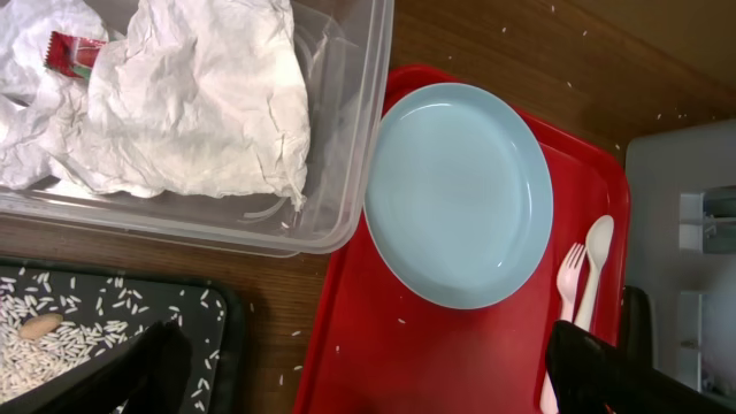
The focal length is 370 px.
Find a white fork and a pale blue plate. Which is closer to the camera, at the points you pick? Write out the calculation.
White fork: at (570, 266), depth ≈ 35.6 cm
Pale blue plate: at (458, 196), depth ≈ 32.2 cm
Depths: 32.2 < 35.6
Answer: pale blue plate
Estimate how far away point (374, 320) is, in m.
0.285
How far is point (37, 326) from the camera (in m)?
0.210
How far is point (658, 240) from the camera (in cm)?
36.8
